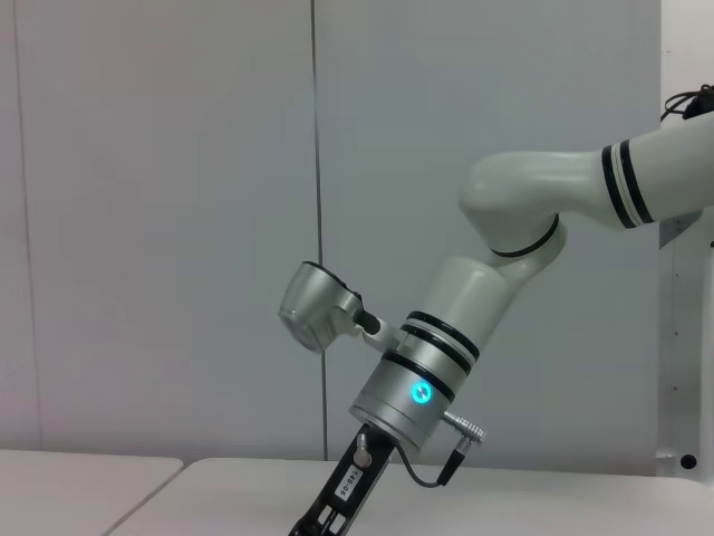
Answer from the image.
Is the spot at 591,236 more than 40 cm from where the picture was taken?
Yes.

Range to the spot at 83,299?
84.4 cm.

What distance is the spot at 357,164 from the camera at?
76.3 cm.

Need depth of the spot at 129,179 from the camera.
81.3 cm.

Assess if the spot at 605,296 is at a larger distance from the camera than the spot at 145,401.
No.

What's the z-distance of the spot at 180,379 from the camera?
83.7 cm.

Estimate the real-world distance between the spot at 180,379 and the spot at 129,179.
24.9 cm.

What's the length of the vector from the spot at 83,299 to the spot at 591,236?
60.2 cm.

